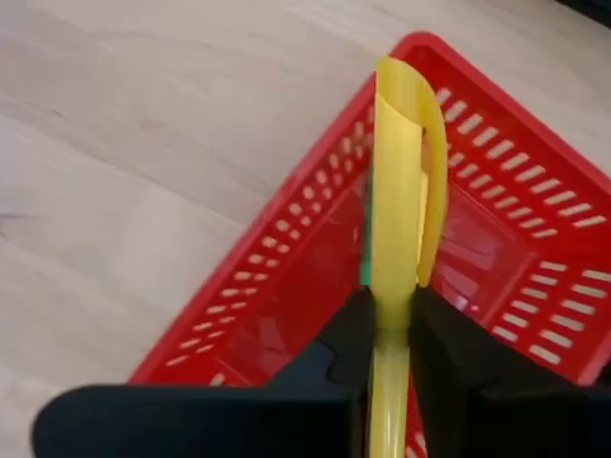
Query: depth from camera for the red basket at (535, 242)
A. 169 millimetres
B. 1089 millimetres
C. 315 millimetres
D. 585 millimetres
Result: A. 169 millimetres
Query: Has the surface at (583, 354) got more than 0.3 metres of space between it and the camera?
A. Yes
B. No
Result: B. No
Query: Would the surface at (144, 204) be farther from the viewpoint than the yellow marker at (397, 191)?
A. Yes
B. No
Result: A. Yes
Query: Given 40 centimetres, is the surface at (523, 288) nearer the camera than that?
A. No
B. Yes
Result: B. Yes
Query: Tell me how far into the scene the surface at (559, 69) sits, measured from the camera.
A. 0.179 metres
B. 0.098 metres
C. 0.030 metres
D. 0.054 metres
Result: A. 0.179 metres
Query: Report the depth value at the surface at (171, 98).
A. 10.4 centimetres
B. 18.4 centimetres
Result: B. 18.4 centimetres
